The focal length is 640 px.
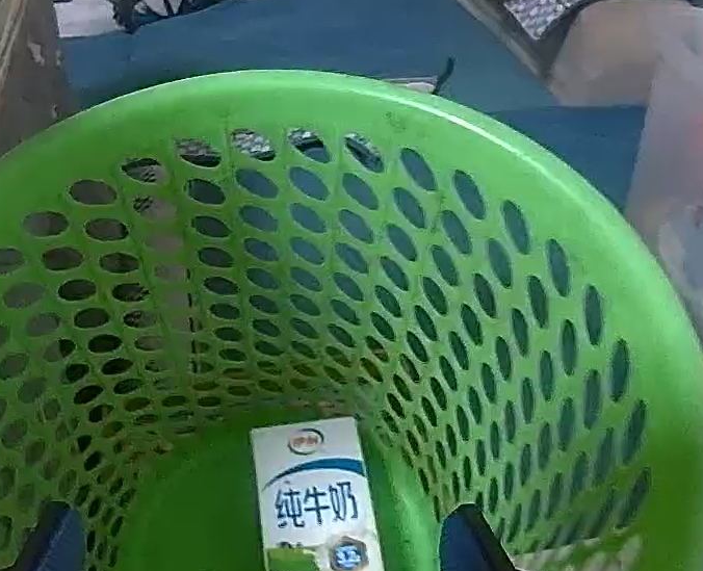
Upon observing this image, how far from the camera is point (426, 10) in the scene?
3.222 feet

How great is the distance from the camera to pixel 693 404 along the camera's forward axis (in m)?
0.171

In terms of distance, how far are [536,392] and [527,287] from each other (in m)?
0.044

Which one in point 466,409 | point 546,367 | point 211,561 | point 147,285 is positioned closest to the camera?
point 546,367

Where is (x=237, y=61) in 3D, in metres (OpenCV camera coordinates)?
(-0.154, -0.323, 0.872)

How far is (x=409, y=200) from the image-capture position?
0.271 metres

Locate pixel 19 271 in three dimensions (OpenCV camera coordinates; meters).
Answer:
(-0.127, -0.007, 0.223)

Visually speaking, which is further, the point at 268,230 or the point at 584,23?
the point at 584,23

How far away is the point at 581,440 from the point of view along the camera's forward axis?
0.740 feet

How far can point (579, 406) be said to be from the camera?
23.0 cm

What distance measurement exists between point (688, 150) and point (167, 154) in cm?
40.6

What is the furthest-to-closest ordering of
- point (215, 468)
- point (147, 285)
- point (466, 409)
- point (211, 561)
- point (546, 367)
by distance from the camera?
point (215, 468) > point (211, 561) > point (466, 409) > point (147, 285) > point (546, 367)

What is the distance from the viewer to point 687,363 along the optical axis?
0.585ft

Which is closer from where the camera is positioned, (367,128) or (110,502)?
(367,128)

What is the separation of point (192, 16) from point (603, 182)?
70.8cm

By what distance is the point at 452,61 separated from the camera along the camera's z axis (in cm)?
86.2

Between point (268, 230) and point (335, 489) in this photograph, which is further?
point (335, 489)

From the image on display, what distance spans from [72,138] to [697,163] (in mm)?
444

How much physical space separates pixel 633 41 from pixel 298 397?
0.649 meters

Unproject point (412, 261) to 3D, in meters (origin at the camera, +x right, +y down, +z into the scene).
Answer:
(0.028, -0.011, 0.290)

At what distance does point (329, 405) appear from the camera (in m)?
0.388

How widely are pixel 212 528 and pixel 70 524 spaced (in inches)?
11.01

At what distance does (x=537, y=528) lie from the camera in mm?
246
